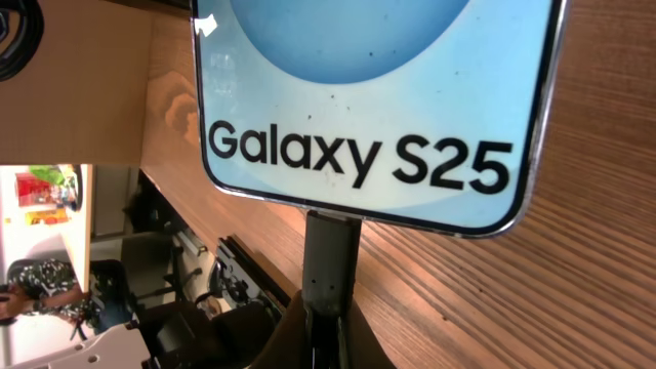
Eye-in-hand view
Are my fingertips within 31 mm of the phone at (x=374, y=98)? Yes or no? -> No.
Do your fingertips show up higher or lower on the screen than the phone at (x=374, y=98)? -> Lower.
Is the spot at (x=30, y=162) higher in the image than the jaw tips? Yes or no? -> Yes.
